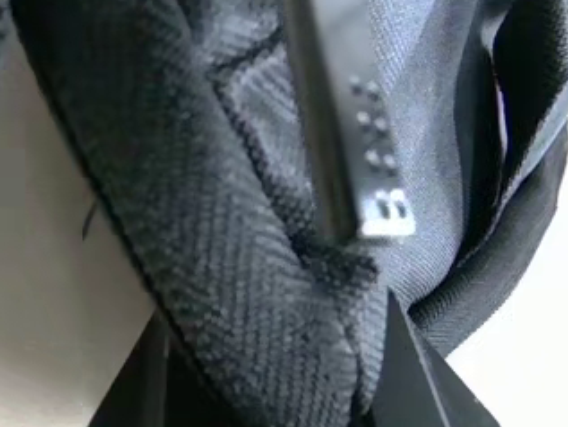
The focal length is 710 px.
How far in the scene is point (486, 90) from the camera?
22.0 cm

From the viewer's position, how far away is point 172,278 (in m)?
0.060

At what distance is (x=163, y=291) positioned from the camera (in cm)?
6.0

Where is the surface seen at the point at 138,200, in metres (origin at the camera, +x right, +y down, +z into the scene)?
(-0.012, -0.001, 0.059)

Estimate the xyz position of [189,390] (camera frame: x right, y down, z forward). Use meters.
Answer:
(-0.008, 0.015, 0.062)

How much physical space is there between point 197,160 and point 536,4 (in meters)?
0.184

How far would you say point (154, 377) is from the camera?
6.3cm

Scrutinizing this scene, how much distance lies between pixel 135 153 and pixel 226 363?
0.019 meters

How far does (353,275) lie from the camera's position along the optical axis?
0.068 m

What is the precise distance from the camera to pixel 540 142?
0.733 ft

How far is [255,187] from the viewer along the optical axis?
0.063m

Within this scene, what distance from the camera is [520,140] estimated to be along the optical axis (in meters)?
0.221

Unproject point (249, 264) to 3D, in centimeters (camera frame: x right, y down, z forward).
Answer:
(-0.3, 0.4, 6.1)

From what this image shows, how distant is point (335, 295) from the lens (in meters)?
0.065
